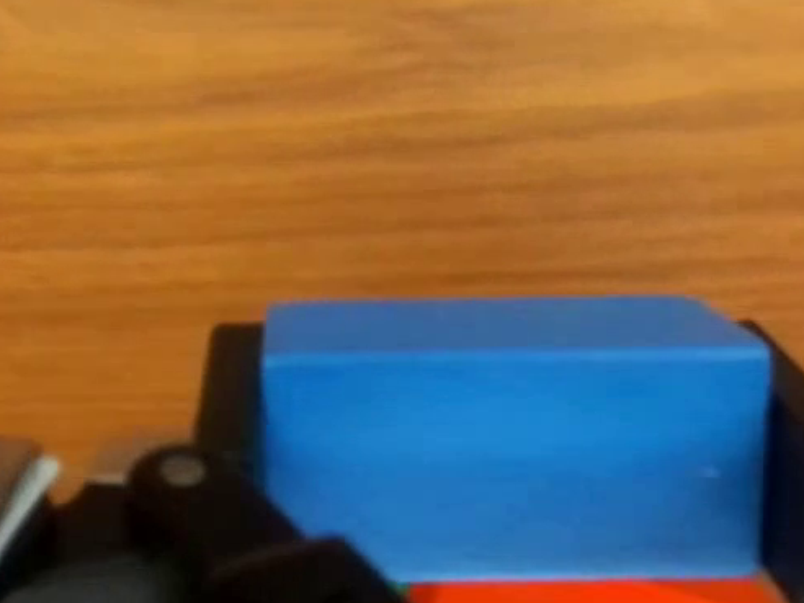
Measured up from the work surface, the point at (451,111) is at 0.0 cm.
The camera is 30.1 cm above the work surface.
